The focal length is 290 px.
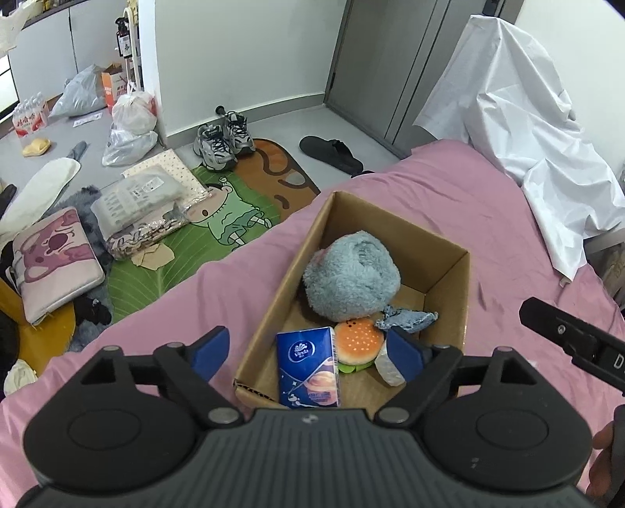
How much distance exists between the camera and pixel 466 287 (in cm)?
23.6

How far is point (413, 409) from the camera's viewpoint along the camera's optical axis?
6.1 cm

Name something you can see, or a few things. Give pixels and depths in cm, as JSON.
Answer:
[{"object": "fluffy plush", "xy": [352, 278], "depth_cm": 24.4}]

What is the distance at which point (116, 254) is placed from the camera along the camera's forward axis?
0.73 meters

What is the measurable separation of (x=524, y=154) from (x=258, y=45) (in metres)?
1.08

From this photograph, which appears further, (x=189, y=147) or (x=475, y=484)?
(x=189, y=147)

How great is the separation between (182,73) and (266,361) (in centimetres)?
110.2

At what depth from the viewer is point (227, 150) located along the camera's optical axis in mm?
1004

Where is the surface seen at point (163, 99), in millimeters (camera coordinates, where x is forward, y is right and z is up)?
(897, -564, 628)

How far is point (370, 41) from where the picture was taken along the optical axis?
1.07 m

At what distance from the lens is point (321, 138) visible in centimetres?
127.9

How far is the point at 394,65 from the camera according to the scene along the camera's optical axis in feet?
3.49

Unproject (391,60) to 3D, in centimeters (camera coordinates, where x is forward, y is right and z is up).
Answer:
(105.7, 37.7, 91.1)

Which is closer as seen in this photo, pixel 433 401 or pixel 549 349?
pixel 433 401

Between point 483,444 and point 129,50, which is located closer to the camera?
point 483,444

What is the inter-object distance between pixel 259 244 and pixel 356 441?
30.1 cm

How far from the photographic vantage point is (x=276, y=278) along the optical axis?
310 mm

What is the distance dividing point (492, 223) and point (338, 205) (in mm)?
328
